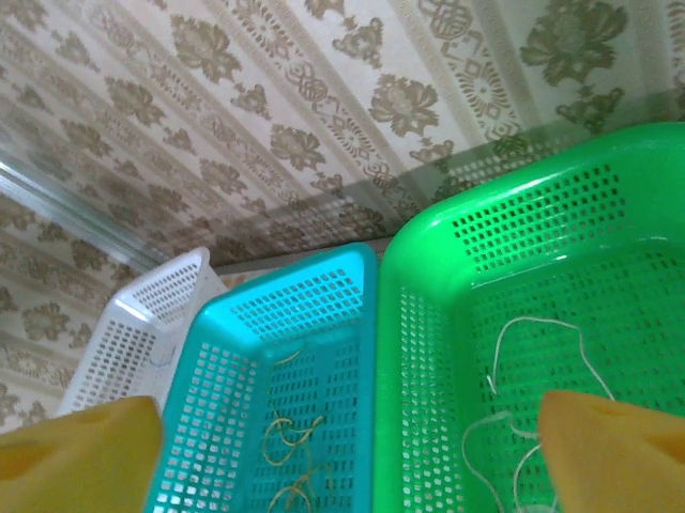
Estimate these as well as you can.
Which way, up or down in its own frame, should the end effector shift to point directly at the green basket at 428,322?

Down

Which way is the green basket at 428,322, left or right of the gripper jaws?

Right

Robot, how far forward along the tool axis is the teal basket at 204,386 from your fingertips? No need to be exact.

Roughly 30 cm

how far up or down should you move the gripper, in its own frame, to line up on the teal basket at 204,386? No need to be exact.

26 cm down

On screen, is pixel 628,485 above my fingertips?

No

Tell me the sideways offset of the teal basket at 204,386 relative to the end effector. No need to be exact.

16 cm to the left

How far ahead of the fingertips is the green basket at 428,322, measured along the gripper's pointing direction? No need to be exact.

Roughly 25 cm

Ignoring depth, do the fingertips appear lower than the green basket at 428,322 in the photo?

Yes

